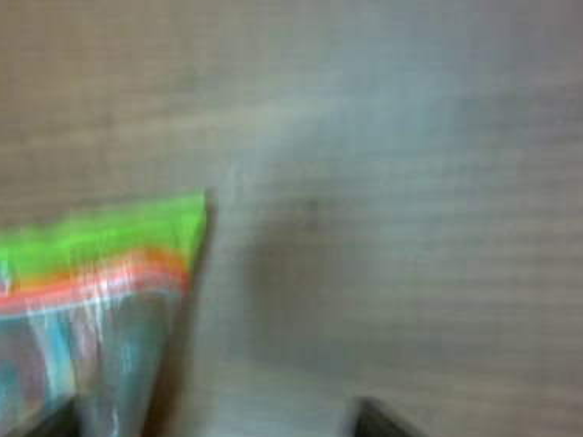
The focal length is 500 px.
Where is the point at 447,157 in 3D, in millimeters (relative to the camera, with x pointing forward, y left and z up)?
(214, -61, 24)

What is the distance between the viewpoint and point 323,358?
0.714 ft

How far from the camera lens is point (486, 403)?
216 mm

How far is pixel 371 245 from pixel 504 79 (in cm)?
8.2

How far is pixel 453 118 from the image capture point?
0.702ft

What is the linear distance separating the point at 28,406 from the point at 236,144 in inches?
5.84

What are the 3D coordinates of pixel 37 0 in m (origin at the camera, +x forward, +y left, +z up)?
(0.218, 0.116, 0.100)

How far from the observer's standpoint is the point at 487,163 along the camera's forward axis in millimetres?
214

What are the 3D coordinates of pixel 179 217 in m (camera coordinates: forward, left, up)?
(0.216, 0.050, 0.000)

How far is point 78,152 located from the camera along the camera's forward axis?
0.219 m

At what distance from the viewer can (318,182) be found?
0.709 feet

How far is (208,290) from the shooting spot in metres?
0.218

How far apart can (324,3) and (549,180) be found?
114 millimetres

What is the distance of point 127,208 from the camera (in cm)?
21.9

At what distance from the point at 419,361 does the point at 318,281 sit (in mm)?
53

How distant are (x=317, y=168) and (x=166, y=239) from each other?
0.233ft

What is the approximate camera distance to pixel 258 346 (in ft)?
0.716

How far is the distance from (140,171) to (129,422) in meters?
0.111
